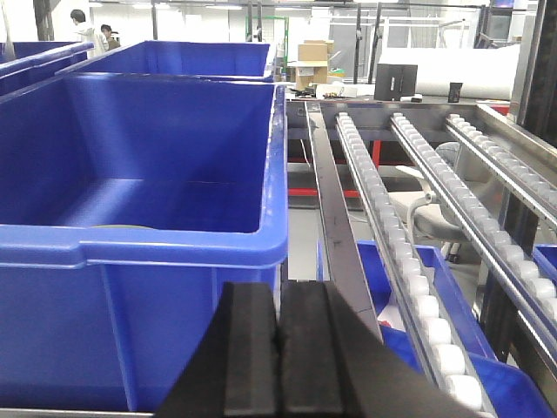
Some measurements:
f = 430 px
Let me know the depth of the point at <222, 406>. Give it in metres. 0.073 metres or so.
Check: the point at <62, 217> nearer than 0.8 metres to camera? Yes.
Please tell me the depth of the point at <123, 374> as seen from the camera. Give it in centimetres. About 31.0 centimetres from the camera.
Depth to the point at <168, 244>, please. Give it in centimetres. The point at <168, 244> sits about 25.4 centimetres away.
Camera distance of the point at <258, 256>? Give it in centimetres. It's about 25.6 centimetres away.
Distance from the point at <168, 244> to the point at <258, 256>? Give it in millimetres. I get 53 millimetres.
